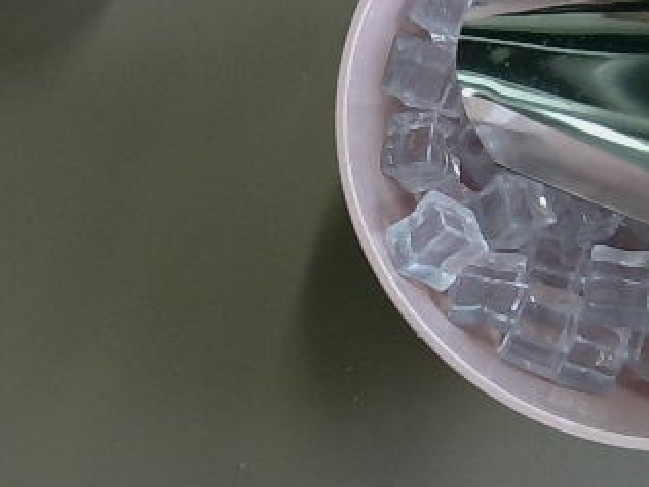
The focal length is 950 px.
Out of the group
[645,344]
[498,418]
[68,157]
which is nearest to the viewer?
[645,344]

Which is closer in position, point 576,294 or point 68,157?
point 576,294

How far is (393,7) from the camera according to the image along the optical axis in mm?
312

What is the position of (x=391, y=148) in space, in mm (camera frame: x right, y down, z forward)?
(23, -33, 326)

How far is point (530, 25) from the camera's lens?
11.56 inches

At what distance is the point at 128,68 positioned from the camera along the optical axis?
1.308 ft

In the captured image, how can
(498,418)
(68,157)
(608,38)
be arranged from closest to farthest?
(608,38)
(498,418)
(68,157)

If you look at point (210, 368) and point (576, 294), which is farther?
point (210, 368)

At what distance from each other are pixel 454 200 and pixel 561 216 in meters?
0.04

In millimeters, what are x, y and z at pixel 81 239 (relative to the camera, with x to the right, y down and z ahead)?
(-95, -2, 389)

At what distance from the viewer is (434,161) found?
1.047 feet

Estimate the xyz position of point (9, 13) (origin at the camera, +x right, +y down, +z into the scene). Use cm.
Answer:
(-12.7, -9.4, 40.8)

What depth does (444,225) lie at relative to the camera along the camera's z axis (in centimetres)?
30.4

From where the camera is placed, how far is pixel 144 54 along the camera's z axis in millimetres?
399

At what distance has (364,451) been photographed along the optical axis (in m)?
0.36

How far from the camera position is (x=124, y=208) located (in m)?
0.39

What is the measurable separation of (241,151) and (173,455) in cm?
12.1

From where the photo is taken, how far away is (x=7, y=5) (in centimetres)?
40.8

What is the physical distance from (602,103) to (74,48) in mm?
225

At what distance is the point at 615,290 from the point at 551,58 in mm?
82

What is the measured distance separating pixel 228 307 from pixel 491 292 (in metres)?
0.11

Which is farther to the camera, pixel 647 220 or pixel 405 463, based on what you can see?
pixel 405 463

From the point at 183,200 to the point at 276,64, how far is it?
0.218 ft
